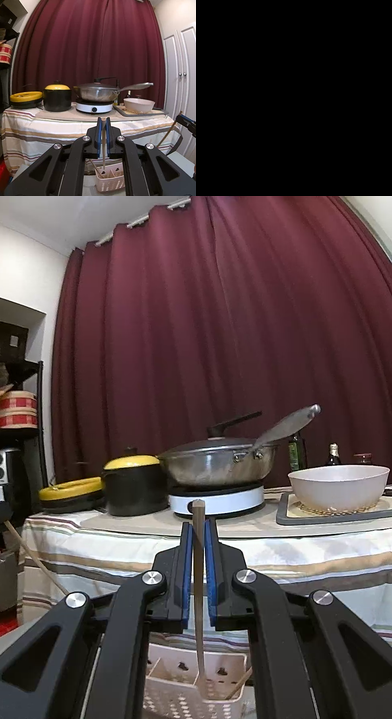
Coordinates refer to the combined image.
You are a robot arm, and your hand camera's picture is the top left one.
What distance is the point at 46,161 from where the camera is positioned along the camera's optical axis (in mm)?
52

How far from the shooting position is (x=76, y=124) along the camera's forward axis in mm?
458

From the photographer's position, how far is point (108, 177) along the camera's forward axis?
280mm

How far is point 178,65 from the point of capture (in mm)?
692

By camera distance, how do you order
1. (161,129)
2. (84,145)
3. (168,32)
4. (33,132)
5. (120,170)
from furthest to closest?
(168,32), (161,129), (33,132), (120,170), (84,145)

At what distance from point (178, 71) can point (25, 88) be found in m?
1.684

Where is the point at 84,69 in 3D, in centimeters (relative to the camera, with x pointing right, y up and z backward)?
(-13.6, 28.6, -89.8)

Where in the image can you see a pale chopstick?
[104, 145]

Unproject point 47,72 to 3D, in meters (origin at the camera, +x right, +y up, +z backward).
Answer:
(-0.513, 0.254, -0.816)

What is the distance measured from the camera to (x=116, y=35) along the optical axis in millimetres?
821

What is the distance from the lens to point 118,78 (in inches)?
36.73

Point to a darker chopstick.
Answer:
[168,132]

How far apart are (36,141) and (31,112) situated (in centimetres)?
19.3

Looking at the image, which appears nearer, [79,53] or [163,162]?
[163,162]

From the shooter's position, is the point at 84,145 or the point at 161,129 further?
the point at 161,129

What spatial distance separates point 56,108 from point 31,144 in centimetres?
28.8

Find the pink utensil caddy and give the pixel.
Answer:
(110, 179)

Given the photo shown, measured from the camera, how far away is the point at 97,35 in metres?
0.815

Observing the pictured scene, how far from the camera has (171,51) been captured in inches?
30.07

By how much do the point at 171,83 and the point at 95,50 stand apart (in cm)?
95.7
